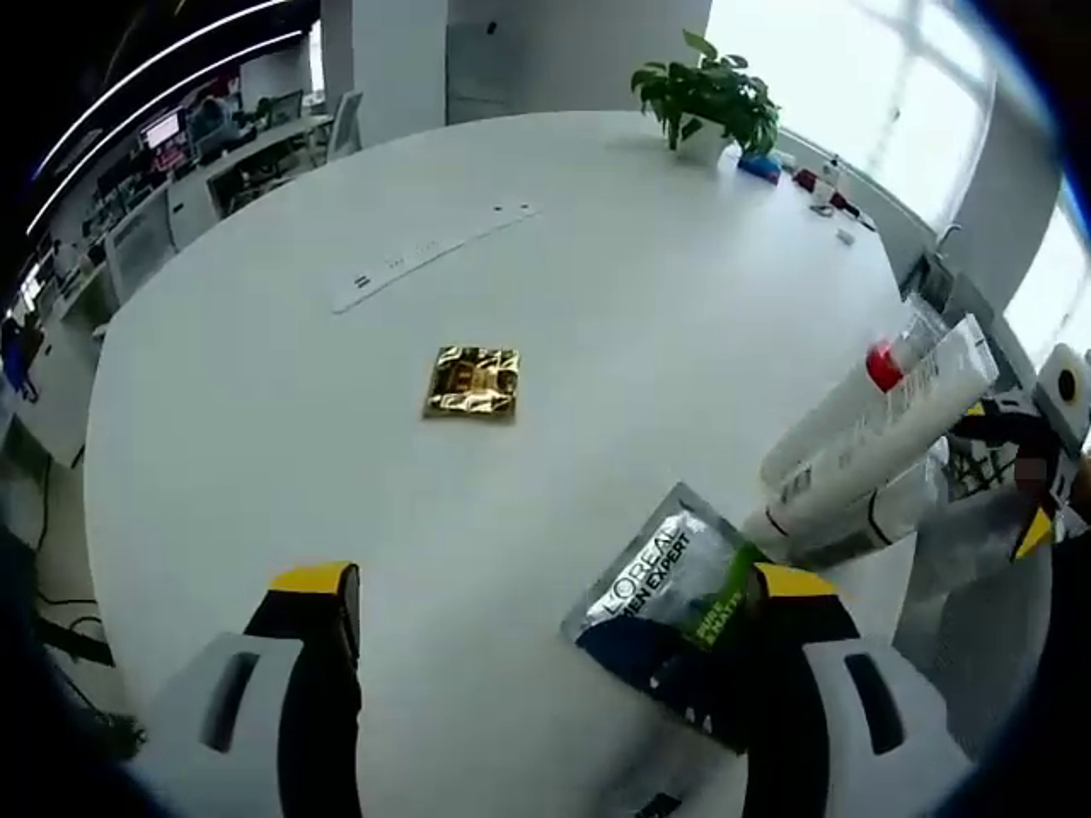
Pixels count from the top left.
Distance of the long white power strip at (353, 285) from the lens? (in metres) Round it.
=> 0.31 m
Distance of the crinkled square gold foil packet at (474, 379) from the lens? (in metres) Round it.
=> 0.26 m
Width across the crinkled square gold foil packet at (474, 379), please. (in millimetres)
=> 62 mm
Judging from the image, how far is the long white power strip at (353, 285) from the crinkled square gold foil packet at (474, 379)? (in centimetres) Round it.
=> 19 cm
